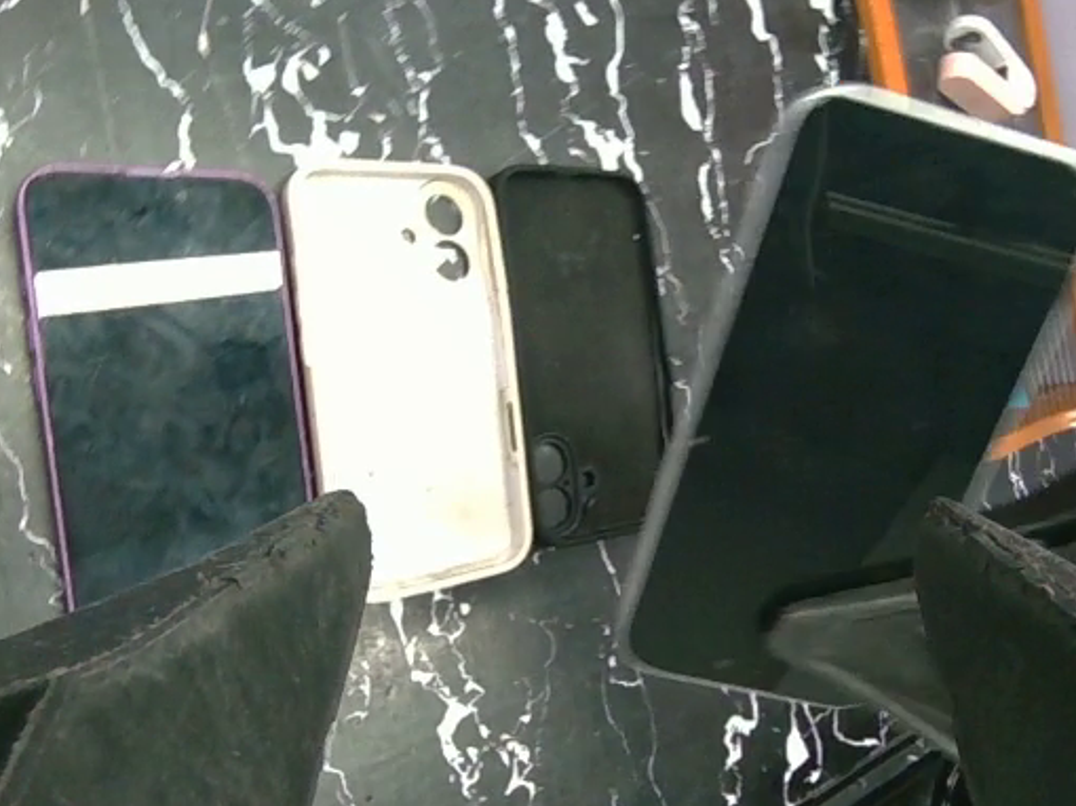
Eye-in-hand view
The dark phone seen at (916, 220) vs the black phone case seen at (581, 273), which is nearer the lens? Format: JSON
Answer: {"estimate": "dark phone"}
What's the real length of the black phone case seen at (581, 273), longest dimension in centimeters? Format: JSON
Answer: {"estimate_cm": 15}
